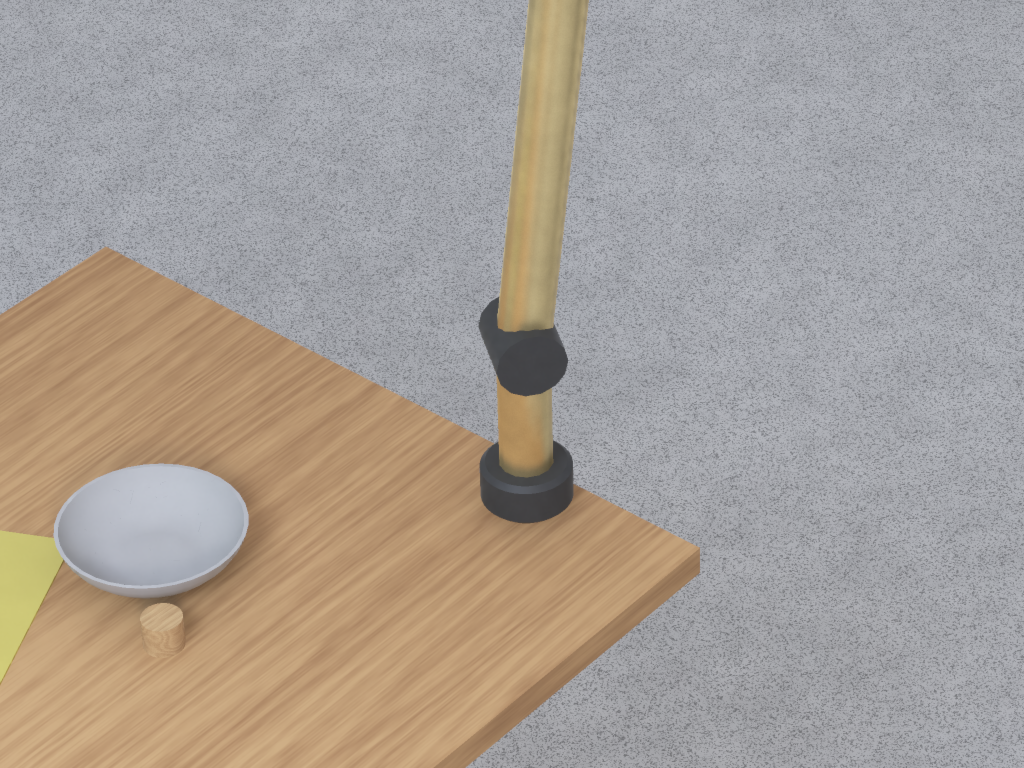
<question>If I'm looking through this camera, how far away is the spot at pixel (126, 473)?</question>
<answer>about 2.75 m</answer>
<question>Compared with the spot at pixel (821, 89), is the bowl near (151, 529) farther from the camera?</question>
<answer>nope</answer>
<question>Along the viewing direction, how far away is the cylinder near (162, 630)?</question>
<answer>about 2.63 m</answer>
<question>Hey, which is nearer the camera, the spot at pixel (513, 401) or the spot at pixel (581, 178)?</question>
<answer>the spot at pixel (513, 401)</answer>
